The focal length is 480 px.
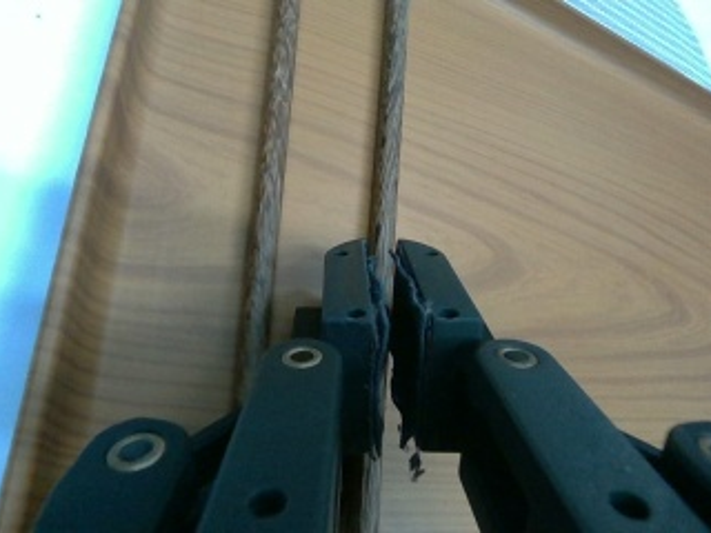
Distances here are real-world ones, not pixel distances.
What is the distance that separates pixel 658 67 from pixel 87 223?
29.5 centimetres

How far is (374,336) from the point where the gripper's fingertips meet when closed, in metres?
0.04

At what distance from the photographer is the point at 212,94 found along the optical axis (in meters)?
0.12

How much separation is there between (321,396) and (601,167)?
7.32 inches

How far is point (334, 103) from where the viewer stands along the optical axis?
0.14 m

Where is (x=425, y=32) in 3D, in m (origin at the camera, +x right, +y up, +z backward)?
(0.026, 0.086, -0.178)

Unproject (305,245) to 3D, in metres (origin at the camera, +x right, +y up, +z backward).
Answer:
(-0.012, 0.005, -0.115)

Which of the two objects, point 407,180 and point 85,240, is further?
point 407,180

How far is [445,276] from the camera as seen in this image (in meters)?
0.09

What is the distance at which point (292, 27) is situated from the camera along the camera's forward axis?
0.14 m

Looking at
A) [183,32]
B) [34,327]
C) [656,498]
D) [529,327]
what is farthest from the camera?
[529,327]

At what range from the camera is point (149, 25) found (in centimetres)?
11.6

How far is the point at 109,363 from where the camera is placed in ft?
0.28

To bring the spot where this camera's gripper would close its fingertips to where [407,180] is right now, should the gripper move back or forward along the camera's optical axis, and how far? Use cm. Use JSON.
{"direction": "forward", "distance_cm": 2.7}

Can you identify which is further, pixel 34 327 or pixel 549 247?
pixel 549 247

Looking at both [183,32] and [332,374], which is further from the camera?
[183,32]

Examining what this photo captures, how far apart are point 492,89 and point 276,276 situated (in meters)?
0.13

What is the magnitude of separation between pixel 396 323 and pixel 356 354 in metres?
0.02

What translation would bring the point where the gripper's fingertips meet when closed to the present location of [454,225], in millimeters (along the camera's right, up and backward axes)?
(24, 20, -29)

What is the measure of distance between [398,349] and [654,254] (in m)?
0.16

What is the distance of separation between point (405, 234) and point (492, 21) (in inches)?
5.42

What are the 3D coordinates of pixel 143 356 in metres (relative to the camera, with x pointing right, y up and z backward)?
(-0.040, -0.017, -0.089)

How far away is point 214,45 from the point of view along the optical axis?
0.410 ft

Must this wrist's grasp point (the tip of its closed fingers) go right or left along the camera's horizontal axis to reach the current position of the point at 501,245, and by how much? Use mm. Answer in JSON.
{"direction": "right", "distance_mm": 40}

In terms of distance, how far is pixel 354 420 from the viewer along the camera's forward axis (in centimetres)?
7.8

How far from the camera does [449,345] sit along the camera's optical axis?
0.249 ft

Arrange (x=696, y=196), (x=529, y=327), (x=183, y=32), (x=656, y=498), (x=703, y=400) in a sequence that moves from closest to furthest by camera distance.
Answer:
1. (x=656, y=498)
2. (x=183, y=32)
3. (x=529, y=327)
4. (x=703, y=400)
5. (x=696, y=196)
